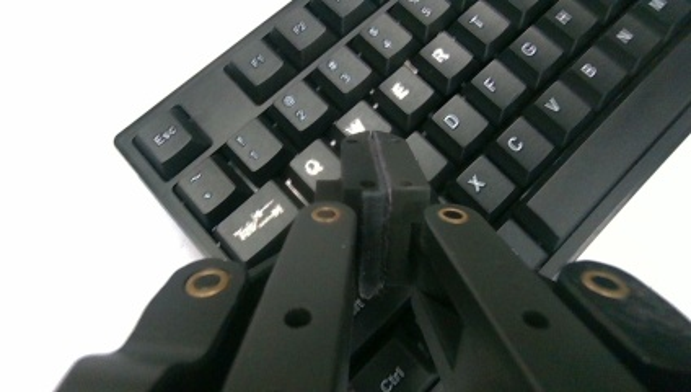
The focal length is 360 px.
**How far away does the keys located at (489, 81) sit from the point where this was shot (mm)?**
I'd say 114 mm.

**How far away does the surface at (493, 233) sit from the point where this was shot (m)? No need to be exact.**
0.07 m.

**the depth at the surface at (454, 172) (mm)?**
The depth is 110 mm.

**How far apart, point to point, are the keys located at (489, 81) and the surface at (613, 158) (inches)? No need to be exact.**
About 2 in, straight-line.

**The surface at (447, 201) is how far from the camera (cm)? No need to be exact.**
I'd say 11 cm.

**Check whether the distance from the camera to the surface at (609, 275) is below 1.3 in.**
No

